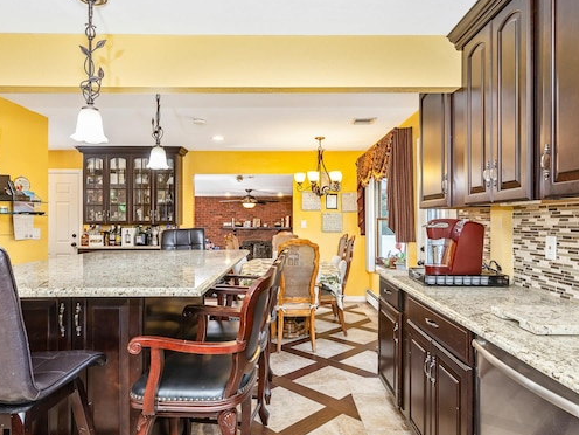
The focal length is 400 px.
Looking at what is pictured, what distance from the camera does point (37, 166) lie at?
13.2ft

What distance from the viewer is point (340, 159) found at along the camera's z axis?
6204mm

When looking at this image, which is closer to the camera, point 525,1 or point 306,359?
point 525,1

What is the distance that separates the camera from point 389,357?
101 inches

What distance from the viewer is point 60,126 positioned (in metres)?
4.69

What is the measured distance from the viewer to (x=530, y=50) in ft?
5.18

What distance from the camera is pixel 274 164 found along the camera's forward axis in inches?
242

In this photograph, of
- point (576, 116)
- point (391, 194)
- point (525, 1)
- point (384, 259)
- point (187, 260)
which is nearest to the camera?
point (576, 116)

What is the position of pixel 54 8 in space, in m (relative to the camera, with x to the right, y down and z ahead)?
(-1.20, -1.06, 2.06)

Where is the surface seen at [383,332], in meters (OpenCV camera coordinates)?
(0.65, 0.79, 2.74)

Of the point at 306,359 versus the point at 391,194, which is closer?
the point at 306,359

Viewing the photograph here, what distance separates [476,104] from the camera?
81.0 inches

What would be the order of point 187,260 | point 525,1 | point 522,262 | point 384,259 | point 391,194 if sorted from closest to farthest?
1. point 525,1
2. point 522,262
3. point 187,260
4. point 391,194
5. point 384,259

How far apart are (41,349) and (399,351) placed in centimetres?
180

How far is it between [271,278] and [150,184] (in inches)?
195

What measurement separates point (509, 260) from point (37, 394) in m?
2.29

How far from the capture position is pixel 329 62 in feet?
7.77

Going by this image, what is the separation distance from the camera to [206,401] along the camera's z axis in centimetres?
135

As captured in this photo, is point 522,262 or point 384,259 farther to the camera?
point 384,259

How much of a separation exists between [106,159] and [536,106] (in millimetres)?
5731

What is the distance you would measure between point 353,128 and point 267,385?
122 inches

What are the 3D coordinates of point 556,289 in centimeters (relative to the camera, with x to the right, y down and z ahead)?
(124, 34, 185)

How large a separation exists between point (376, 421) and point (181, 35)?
2.57 m
